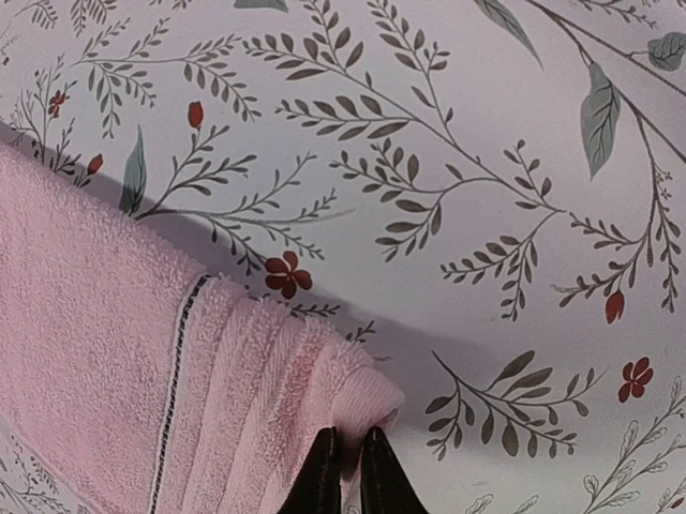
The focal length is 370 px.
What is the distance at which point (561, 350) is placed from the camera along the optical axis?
10.0 centimetres

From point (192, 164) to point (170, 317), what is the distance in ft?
0.167

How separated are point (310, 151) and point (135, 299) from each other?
7.6 cm

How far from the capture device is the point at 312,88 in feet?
0.347

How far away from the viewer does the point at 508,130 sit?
0.098 metres

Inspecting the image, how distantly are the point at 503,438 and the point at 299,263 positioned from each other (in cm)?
8.9

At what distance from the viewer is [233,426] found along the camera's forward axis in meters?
0.107

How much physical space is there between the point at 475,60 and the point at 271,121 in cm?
6.7

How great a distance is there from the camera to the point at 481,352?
0.104m

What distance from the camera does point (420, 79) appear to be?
0.331ft

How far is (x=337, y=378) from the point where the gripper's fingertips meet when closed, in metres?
0.019

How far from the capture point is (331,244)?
0.354 ft

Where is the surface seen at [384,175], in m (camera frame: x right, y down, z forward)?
(0.012, -0.023, 0.105)

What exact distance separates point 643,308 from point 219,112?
15.8 centimetres

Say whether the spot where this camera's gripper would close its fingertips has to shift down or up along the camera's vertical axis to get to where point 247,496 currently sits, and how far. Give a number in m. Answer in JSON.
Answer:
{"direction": "down", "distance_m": 0.035}

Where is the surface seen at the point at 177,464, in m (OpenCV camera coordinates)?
(-0.064, 0.080, 0.113)

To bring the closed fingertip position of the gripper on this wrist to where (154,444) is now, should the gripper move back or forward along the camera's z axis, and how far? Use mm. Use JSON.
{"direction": "forward", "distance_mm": 21}

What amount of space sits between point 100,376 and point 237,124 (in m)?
0.110

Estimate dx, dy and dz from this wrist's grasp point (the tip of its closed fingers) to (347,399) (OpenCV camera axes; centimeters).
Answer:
(0.0, -1.2, 0.1)

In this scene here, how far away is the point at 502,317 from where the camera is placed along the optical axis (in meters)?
0.102

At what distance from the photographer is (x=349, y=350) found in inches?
3.98

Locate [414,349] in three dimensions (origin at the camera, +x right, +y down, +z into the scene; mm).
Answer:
(21, 29, 107)
